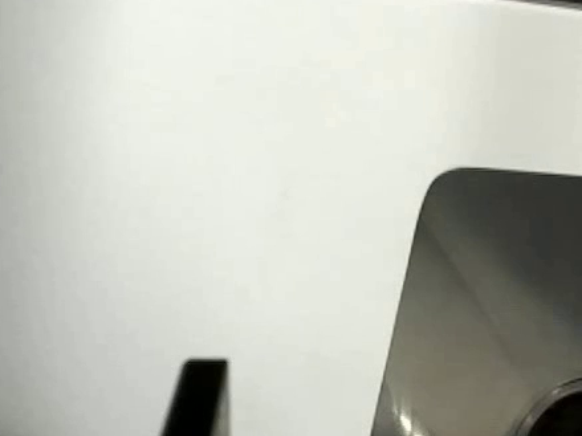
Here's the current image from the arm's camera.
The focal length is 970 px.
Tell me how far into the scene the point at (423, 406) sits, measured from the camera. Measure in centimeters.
73.3 centimeters
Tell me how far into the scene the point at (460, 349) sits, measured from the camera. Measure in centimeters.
70.7 centimeters
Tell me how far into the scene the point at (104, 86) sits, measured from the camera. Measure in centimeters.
41.1 centimeters
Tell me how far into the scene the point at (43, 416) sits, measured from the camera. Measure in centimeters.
46.4 centimeters
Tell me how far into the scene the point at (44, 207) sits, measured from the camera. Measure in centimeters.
42.4 centimeters
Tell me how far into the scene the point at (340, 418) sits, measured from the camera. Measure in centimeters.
51.8 centimeters
